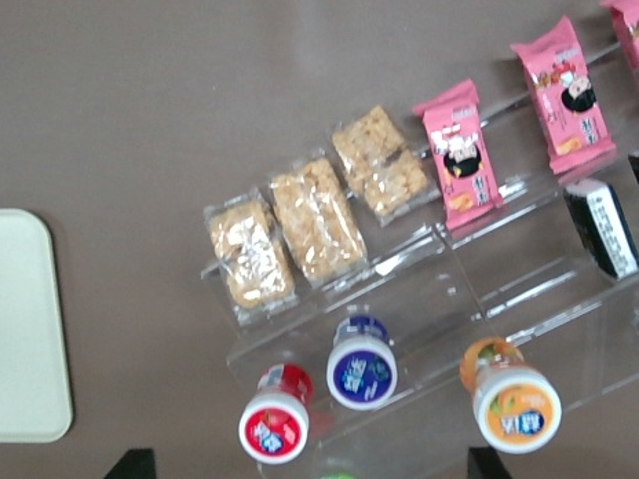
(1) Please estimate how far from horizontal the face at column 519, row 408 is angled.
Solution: around 4 deg
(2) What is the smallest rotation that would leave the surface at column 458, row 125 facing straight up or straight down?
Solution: around 5 deg
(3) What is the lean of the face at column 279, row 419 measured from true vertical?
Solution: around 88 deg
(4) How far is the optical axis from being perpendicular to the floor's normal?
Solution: around 81 deg
